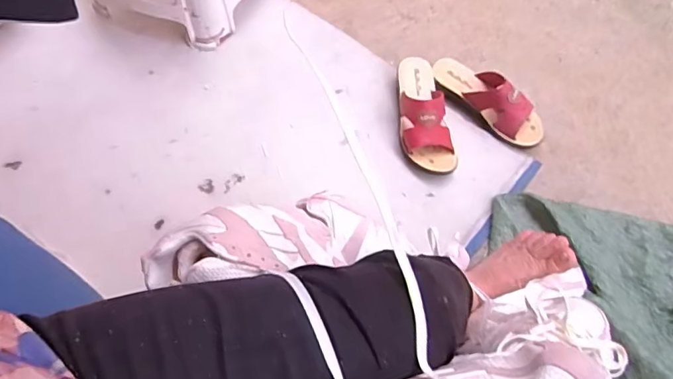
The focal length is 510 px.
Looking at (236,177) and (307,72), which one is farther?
(307,72)

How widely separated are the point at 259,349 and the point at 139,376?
80mm

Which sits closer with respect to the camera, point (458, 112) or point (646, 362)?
point (646, 362)

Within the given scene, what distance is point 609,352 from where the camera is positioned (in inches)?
20.59

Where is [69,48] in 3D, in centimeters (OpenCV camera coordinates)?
(-49.6, -26.1, 93.9)

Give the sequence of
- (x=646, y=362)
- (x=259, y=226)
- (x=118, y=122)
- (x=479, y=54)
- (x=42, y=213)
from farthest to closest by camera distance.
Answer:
(x=479, y=54) → (x=118, y=122) → (x=42, y=213) → (x=646, y=362) → (x=259, y=226)

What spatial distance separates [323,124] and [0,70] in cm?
59.7

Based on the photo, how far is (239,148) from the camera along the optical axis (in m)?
0.881

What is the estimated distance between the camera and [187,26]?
930 millimetres

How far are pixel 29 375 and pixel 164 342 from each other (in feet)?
0.257

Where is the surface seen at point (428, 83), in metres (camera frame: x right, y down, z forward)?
(0.165, -0.190, 0.902)

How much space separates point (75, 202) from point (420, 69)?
0.623 metres

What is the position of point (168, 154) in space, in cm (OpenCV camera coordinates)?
(-28.7, -5.9, 86.3)

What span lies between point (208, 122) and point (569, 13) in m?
0.764

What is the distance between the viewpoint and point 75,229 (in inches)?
31.12

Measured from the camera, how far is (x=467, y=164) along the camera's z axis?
0.869 metres

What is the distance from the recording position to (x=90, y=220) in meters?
0.800

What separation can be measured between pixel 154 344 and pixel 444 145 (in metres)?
0.614

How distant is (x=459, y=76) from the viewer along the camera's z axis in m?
0.916

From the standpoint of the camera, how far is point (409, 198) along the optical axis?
2.753ft

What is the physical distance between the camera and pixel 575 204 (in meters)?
0.843

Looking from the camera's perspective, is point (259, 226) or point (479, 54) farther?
point (479, 54)

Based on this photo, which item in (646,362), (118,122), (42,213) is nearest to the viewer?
(646,362)
